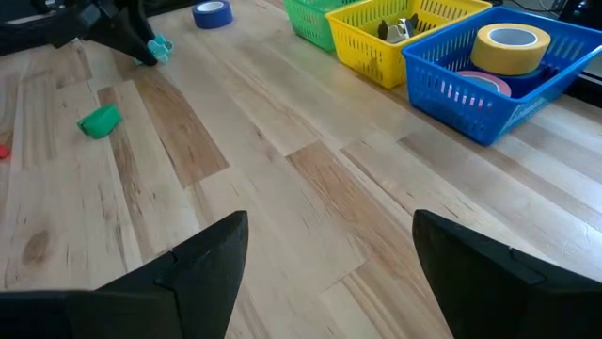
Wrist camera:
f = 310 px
Check whether the yellow tape roll at [510, 46] lies at a greater depth than the surface at [192, 321]. Answer: yes
I'm checking: the surface at [225, 77] further than 870 mm from the camera? Answer: no
Determine the distance from the yellow tape roll at [510, 46] to the surface at [293, 13]. Answer: 271 mm
More than 300 mm between the camera and the surface at [293, 13]? Answer: yes
